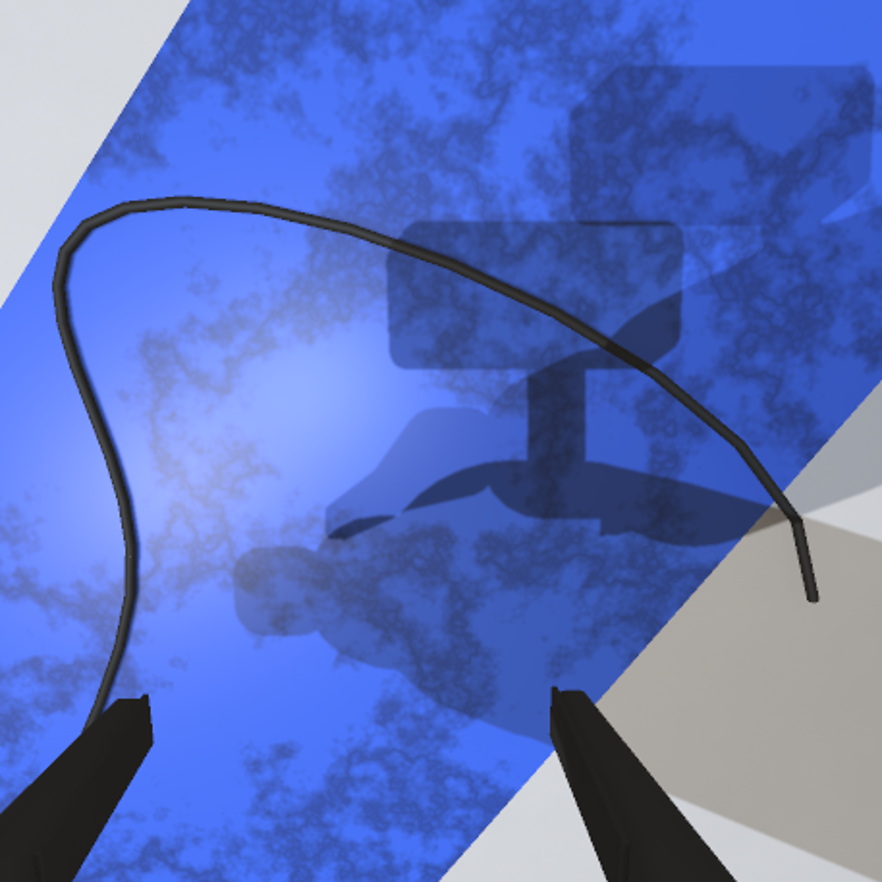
In the end effector's frame, what displacement reaches point column 664, row 332 in m? Digits only. Use signs: + is right and down and forward.
[0.094, -0.077, 0.076]
Tell me whether point column 579, row 10 is left or right of the end effector.
right
In the end effector frame, what up/down move lines me up with point column 579, row 10 in m? Digits only. Count down as positive.
-0.168
